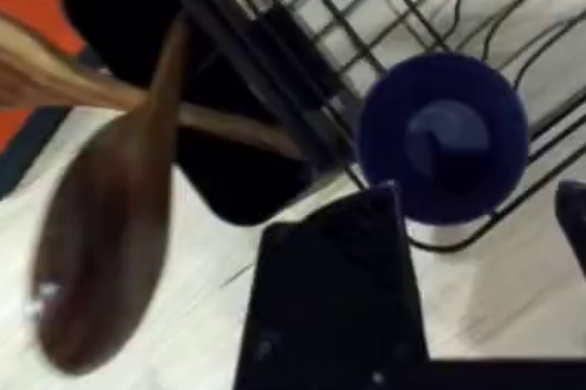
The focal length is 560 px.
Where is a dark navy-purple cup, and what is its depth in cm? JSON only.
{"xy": [443, 136], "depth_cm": 28.6}
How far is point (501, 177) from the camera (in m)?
0.251
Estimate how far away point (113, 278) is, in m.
0.165
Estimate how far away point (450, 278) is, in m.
0.362
